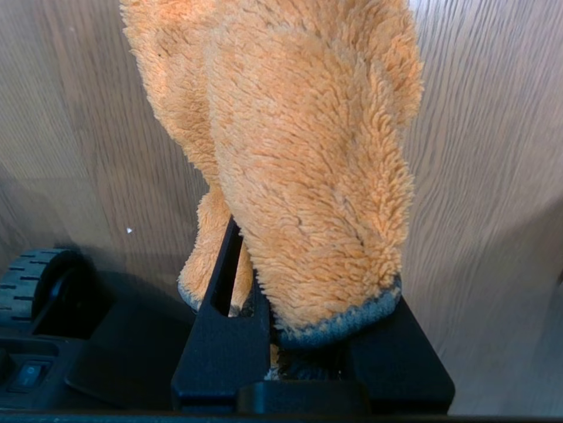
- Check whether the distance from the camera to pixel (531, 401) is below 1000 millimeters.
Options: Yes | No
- Yes
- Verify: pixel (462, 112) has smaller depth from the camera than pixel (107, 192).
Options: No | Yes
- Yes
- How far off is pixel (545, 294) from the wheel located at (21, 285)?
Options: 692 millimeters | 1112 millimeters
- 692 millimeters
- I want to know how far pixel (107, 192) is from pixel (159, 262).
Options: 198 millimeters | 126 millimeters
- 126 millimeters
